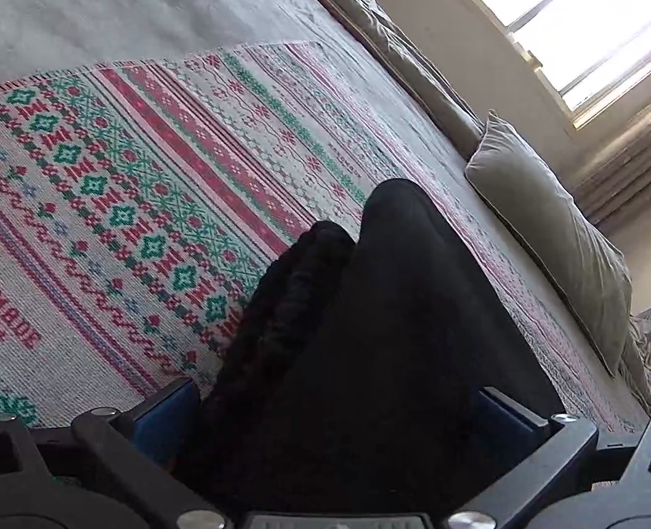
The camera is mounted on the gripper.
[request] I need to know which of the spot at pixel (576, 287) and the spot at pixel (644, 21) is farther from the camera.
[reply] the spot at pixel (644, 21)
[request] Of the spot at pixel (15, 454) and the spot at pixel (119, 78), which has the smaller depth?
[reply] the spot at pixel (15, 454)
[request] Give me the range from the camera to the spot at pixel (441, 30).
[reply] 216 centimeters
[request] How far away does the spot at pixel (420, 43) sit from the point where this was shot?
[reply] 220 centimeters
[request] For this image, determine the depth of the spot at pixel (590, 176).
[reply] 226 centimeters
[request] How far do you reckon the spot at pixel (119, 78) is from the spot at pixel (590, 176)?
[reply] 263 centimeters
